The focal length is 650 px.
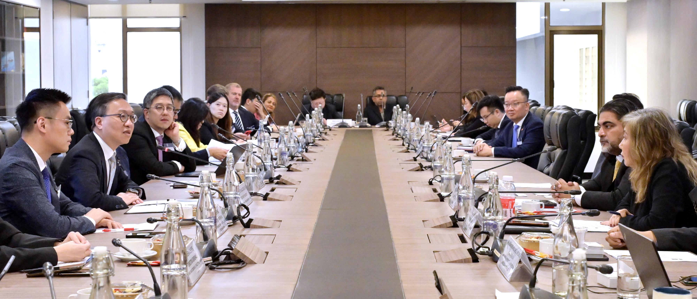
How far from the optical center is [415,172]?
3664 mm

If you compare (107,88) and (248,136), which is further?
(107,88)

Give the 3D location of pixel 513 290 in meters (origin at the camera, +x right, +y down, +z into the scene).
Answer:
(0.38, 0.33, 1.51)

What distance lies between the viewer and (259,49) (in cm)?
1012

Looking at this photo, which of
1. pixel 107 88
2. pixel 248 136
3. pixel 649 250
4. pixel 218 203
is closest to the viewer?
pixel 649 250

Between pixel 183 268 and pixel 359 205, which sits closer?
pixel 183 268

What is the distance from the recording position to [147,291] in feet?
4.73

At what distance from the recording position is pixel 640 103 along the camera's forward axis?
372 centimetres

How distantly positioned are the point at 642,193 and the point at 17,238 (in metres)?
2.01

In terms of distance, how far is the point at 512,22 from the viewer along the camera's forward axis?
32.7ft

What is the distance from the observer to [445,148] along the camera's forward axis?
3289 mm

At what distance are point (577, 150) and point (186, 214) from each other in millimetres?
2713

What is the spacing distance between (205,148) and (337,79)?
221 inches

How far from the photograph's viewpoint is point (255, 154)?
3.33 m

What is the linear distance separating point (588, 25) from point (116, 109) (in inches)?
329

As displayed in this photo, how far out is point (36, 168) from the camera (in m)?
2.18

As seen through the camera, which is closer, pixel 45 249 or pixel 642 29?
pixel 45 249

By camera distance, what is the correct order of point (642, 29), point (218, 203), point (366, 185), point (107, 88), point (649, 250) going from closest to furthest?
point (649, 250) → point (218, 203) → point (366, 185) → point (642, 29) → point (107, 88)

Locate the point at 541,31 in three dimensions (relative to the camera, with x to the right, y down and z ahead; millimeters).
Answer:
(2894, -1764, 9734)

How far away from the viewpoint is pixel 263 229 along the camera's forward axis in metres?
2.23

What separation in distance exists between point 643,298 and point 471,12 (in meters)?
9.00

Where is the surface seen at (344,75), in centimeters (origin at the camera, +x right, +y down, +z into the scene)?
(-6, -116, 1014)

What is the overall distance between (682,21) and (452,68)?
3353 mm
